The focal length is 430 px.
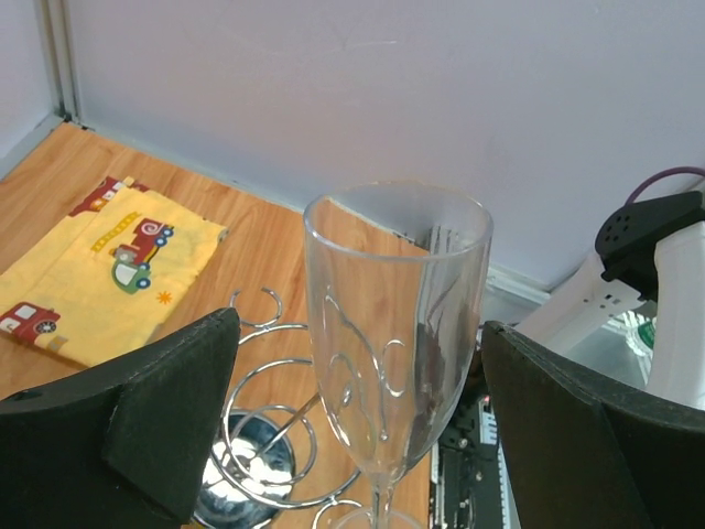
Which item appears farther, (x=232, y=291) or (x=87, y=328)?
(x=232, y=291)

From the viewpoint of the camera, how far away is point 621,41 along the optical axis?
22.12 inches

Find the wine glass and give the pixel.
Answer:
(397,331)

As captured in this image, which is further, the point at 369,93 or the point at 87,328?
the point at 369,93

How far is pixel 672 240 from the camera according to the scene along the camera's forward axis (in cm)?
37.7

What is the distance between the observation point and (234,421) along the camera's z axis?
0.54 metres

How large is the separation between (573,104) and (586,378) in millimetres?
663

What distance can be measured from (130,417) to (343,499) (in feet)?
1.77

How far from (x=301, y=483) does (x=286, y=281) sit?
0.30 m

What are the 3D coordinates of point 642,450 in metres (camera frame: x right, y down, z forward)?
(0.042, 0.027, 0.063)

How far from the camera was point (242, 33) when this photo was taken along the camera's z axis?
62.3cm

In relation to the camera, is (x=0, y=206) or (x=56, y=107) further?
(x=56, y=107)

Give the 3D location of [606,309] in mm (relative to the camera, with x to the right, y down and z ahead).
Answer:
(277, 46, 479)

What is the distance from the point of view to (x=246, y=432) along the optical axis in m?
0.53

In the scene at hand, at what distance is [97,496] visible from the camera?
0.239 ft

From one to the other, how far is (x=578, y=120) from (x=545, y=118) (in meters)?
0.05

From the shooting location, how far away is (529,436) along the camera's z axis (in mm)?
105

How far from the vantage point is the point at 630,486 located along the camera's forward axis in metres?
0.07
